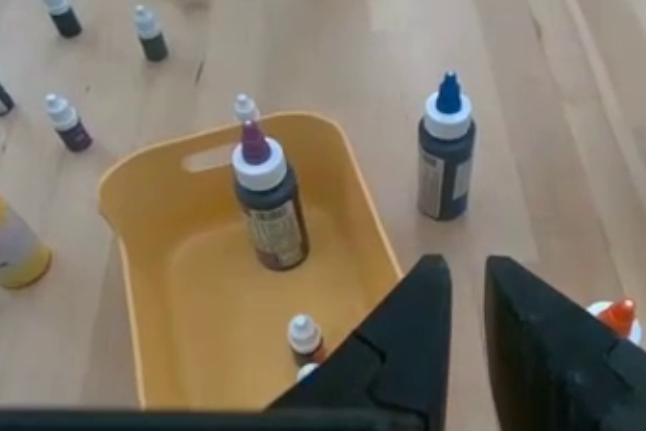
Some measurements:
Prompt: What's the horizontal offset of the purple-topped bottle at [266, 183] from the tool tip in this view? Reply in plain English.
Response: That's 84 millimetres to the left.

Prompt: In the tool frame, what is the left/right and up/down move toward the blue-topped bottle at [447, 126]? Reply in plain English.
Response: It's 14 millimetres to the right and 36 millimetres down in the gripper's frame.

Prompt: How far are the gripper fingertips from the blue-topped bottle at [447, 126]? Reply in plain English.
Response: Distance is 256 millimetres.

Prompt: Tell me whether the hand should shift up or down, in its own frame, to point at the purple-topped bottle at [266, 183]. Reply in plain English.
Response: Move down.

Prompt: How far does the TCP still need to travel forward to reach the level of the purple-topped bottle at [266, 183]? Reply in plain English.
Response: 219 millimetres forward.

